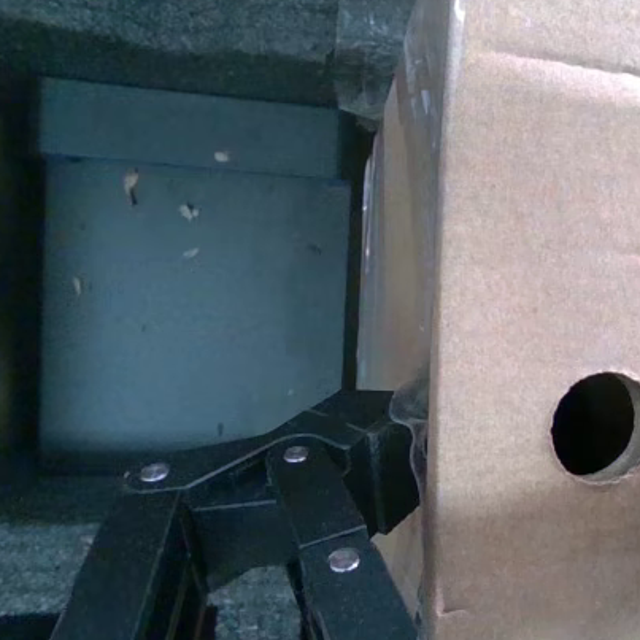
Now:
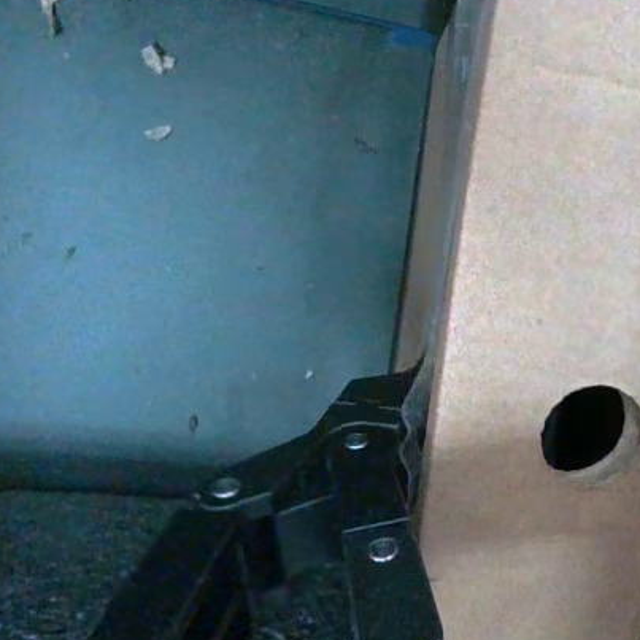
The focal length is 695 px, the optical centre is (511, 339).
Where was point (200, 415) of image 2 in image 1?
[224, 422]
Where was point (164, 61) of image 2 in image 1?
[193, 212]
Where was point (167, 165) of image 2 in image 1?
[198, 271]
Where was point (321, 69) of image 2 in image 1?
[285, 206]
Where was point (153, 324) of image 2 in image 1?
[193, 367]
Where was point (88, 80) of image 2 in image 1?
[151, 227]
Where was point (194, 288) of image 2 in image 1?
[217, 343]
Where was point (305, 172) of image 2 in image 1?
[280, 267]
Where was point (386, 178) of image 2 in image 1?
[330, 266]
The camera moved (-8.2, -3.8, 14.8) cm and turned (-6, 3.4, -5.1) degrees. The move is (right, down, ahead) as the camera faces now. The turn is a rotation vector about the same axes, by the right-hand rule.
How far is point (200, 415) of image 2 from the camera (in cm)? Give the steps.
Same point in image 1: (224, 422)
Lens distortion: small
With the camera's turn undone = (224, 422) rotated by (6, -3.4, 5.1) degrees = (173, 322)
Disparity in y = 322 - 415 = -93 px
Pixels from centre = 322 - 339 = -17 px
Depth = (focal length * move down - pixels from centre * move ahead) / disparity = (695 * (-3.8) - (-17) * 14.8) / (-93) = (-2641 - (-251.6)) / (-93) = -2389.4 / (-93) = 25.7 cm
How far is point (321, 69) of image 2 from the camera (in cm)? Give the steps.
Same point in image 1: (285, 206)
Lens distortion: small
With the camera's turn undone = (285, 206) rotated by (6, -3.4, 5.1) degrees = (248, 102)
Disparity in x = 248 - 321 = -73 px
Pixels from centre = 248 - 511 = -263 px
Depth = (focal length * move right - pixels from centre * move ahead) / disparity = (695 * (-8.2) - (-263) * 14.8) / (-73) = (-5699 - (-3892.4)) / (-73) = -1806.6 / (-73) = 24.7 cm
